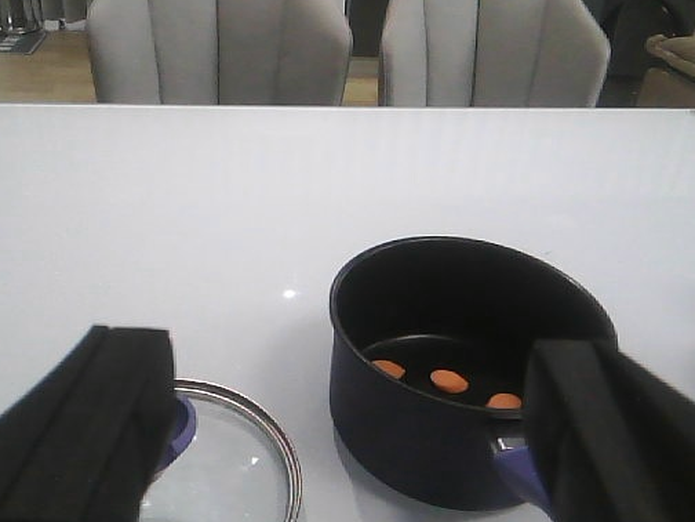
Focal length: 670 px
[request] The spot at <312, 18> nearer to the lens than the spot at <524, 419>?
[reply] No.
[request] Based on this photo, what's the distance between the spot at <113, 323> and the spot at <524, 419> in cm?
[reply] Around 44 centimetres.
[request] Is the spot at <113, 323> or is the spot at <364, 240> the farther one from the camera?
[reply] The spot at <364, 240>.
